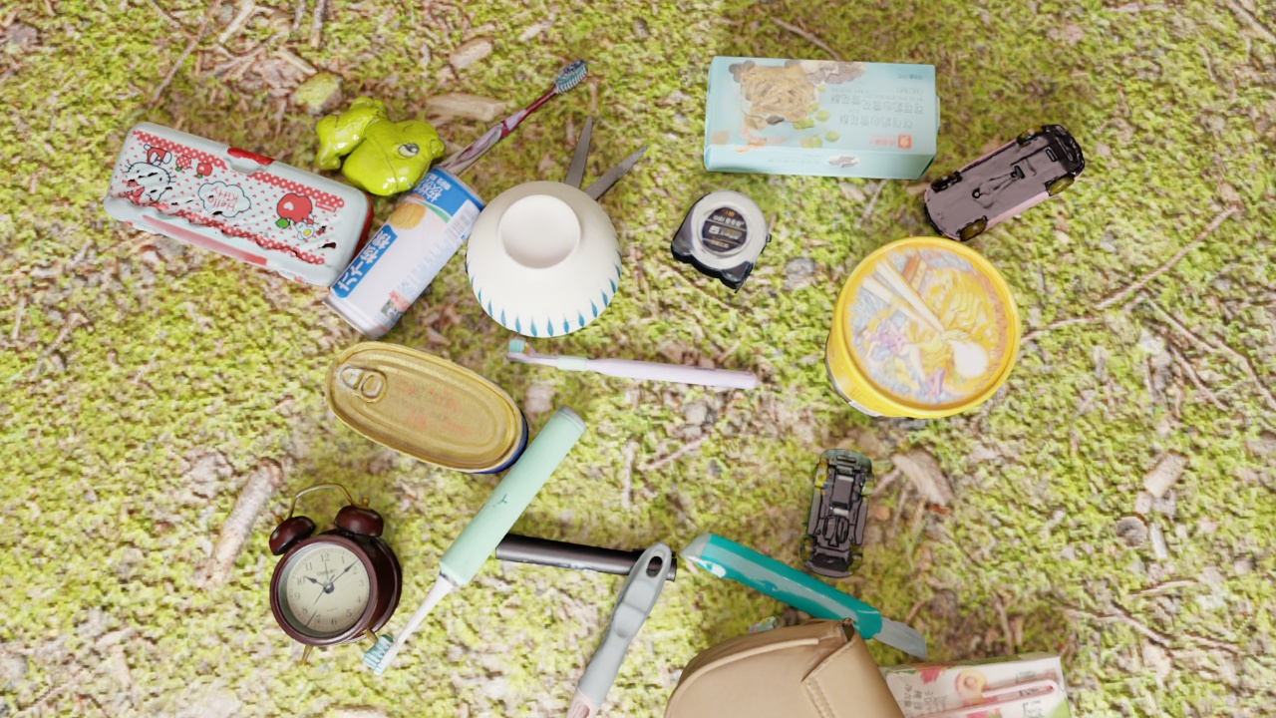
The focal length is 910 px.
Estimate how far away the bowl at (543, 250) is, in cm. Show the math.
Edges: (465, 262), (621, 262)
True span ≈ 11.4 cm
Span in pixels = 621 - 465 = 156 px
Depth = focal length × true span / span in pixels = 910 × 11.4 / 156 = 66.5 cm
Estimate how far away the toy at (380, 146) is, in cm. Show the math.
Edges: (318, 120), (428, 169)
True span ≈ 9.4 cm
Span in pixels = √((428 - 318)² + (169 - 120)²) = 120 px
Depth = focal length × true span / span in pixels = 910 × 9.4 / 120 = 71.3 cm
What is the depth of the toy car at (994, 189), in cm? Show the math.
Edges: (928, 222), (1078, 143)
True span ≈ 13.0 cm
Span in pixels = √((1078 - 928)² + (222 - 143)²) = 170 px
Depth = focal length × true span / span in pixels = 910 × 13.0 / 170 = 69.6 cm
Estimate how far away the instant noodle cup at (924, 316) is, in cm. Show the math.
Edges: (827, 336), (1021, 336)
True span ≈ 13.6 cm
Span in pixels = 1021 - 827 = 194 px
Depth = focal length × true span / span in pixels = 910 × 13.6 / 194 = 63.8 cm
